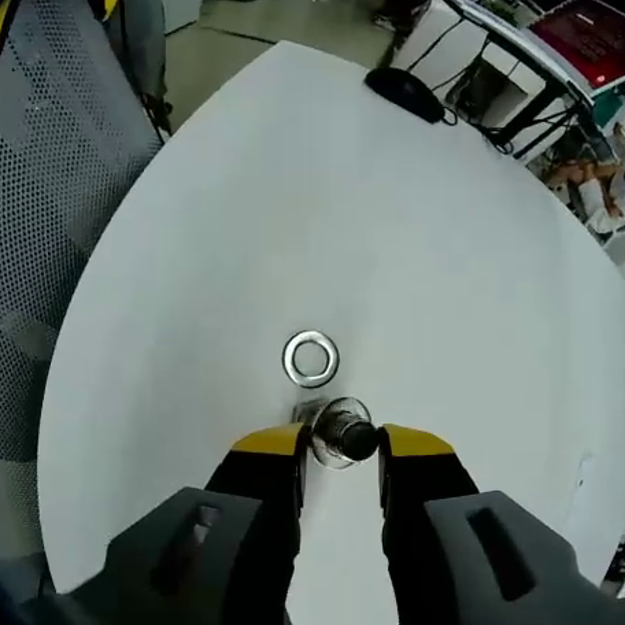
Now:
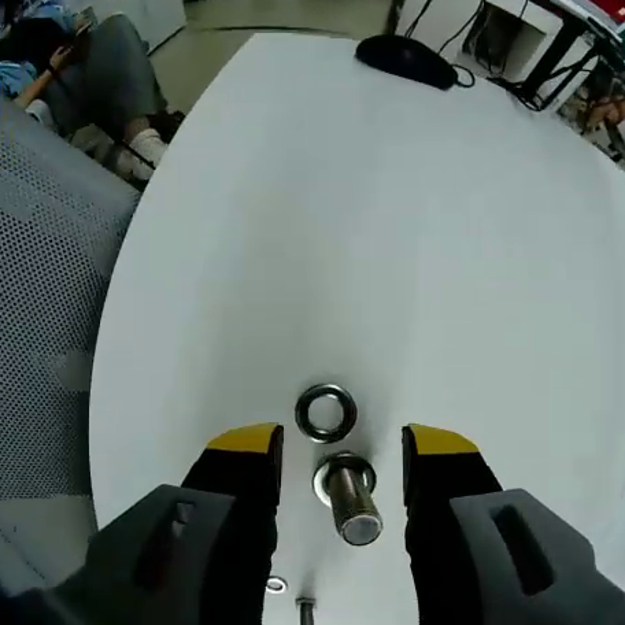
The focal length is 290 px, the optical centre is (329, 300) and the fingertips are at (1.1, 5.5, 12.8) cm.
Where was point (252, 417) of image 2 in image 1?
[236, 374]
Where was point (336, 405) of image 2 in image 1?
[322, 352]
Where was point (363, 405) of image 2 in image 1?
[343, 360]
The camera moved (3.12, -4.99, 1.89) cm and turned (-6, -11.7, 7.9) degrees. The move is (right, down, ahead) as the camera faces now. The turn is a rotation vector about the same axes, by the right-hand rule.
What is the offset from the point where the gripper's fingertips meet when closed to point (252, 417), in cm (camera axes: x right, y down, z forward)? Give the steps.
In image 1: (236, 374)
Lens distortion: too large to triangulate
Estimated depth ≈ 16.0 cm
Right of the camera ≈ -4.6 cm
Down from the camera ≈ 7.0 cm
From the fingertips = (right, down, depth) - fingertips = (-4.6, 7.0, 16.0) - (1.1, 5.5, 12.8) = (-5.7, 1.5, 3.2) cm
Between the fingers? no
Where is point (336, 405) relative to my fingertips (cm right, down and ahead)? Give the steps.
In image 1: (322, 352)
Lens distortion: small
With the camera's turn undone = (322, 352) rotated by (6, 11.7, -7.9) degrees = (387, 318)
Disparity in y = 318 - 405 = -87 px
Pixels from centre = 318 - 300 = 18 px
Depth = (focal length * move down - pixels from centre * move ahead) / disparity = (290 * (-4.99) - 18 * 1.89) / (-87) = (-1447.1 - 34.02) / (-87) = -1481.12 / (-87) = 17.0 cm
Right of the camera ≈ 0.5 cm
Down from the camera ≈ 6.4 cm
From the fingertips = (right, down, depth) - fingertips = (0.5, 6.4, 17.0) - (1.1, 5.5, 12.8) = (-0.6, 0.9, 4.2) cm
Between the fingers? no
